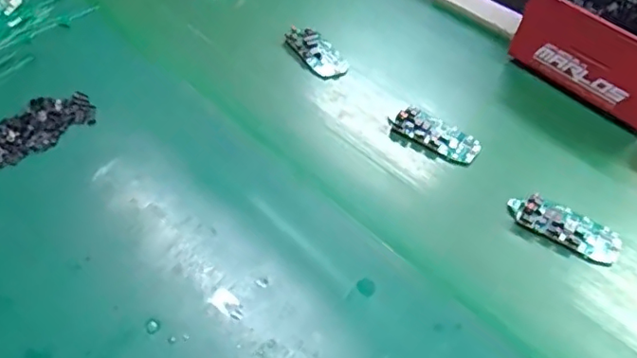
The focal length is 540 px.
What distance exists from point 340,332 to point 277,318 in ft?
0.16

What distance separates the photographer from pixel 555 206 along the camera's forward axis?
51.1cm

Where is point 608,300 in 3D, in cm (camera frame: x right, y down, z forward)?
(24.4, 10.3, 45.9)

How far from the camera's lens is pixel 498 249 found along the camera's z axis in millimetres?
487

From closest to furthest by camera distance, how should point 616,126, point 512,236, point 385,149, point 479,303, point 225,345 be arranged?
1. point 225,345
2. point 479,303
3. point 512,236
4. point 385,149
5. point 616,126

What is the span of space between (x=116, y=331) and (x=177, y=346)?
0.152 ft

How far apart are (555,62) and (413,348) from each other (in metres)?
0.42

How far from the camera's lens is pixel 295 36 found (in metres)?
0.67

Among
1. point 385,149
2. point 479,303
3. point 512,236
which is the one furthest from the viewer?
point 385,149

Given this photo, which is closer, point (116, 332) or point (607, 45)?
point (116, 332)

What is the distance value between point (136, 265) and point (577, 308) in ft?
1.18

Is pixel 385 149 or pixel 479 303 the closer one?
pixel 479 303

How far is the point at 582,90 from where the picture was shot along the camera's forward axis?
634 mm

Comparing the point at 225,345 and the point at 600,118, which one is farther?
the point at 600,118

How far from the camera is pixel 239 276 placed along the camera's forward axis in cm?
42.5

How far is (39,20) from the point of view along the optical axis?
25.01 inches

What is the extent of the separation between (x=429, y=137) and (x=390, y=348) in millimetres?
241

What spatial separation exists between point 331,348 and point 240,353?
0.212 ft

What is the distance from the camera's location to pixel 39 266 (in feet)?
1.38

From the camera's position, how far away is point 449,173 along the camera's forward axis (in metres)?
0.55

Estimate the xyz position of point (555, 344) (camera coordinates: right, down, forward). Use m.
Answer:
(0.184, 0.129, 0.424)

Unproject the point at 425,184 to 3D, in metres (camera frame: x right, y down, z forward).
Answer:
(0.104, 0.005, 0.529)

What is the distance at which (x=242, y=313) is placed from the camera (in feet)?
1.33
